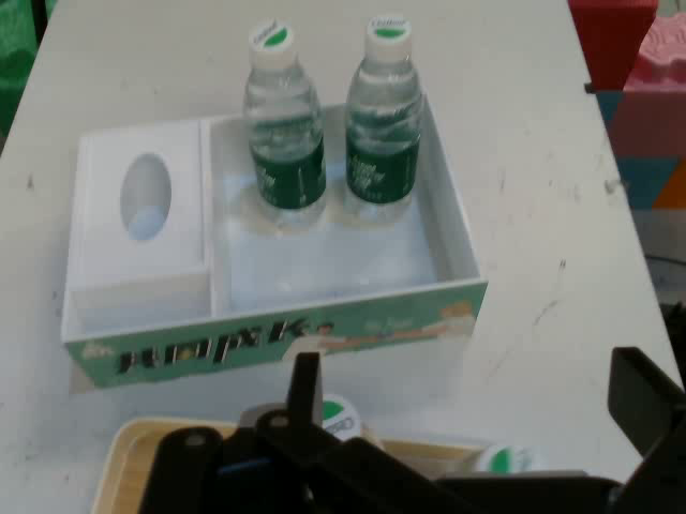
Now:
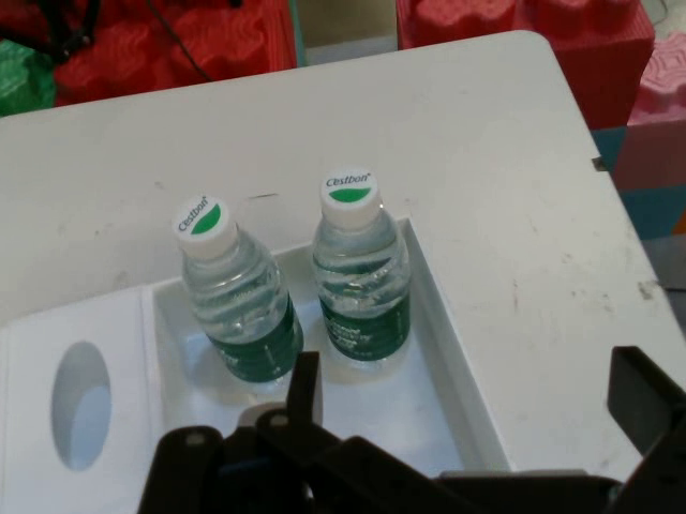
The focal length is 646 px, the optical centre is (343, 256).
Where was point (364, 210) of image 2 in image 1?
[397, 47]
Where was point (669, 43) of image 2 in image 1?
[672, 22]
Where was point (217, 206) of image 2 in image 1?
[284, 29]
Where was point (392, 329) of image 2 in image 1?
[401, 173]
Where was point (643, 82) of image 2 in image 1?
[642, 52]
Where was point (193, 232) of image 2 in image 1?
[263, 46]
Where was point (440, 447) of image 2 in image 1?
[425, 280]
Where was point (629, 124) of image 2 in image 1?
[625, 89]
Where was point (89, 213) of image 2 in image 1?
[148, 77]
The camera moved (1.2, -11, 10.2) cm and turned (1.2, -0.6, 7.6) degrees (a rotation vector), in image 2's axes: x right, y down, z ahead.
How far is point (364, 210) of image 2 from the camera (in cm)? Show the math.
Match in image 1: (397, 47)
Lens distortion: small
With the camera's turn undone = (397, 47) rotated by (-1.2, 0.6, -7.6) degrees = (376, 56)
Disparity in y = 56 - 210 = -154 px
Pixels from centre = 56 - 256 = -200 px
Depth = (focal length * move down - pixels from centre * move ahead) / disparity = (646 * (-11) - (-200) * 10.2) / (-154) = (-7106 - (-2040)) / (-154) = -5066 / (-154) = 32.9 cm
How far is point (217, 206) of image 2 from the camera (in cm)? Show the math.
Match in image 1: (284, 29)
Lens distortion: small
With the camera's turn undone = (284, 29) rotated by (-1.2, 0.6, -7.6) degrees = (263, 54)
Disparity in y = 54 - 206 = -152 px
Pixels from centre = 54 - 256 = -202 px
Depth = (focal length * move down - pixels from centre * move ahead) / disparity = (646 * (-11) - (-202) * 10.2) / (-152) = (-7106 - (-2060.4)) / (-152) = -5045.6 / (-152) = 33.2 cm
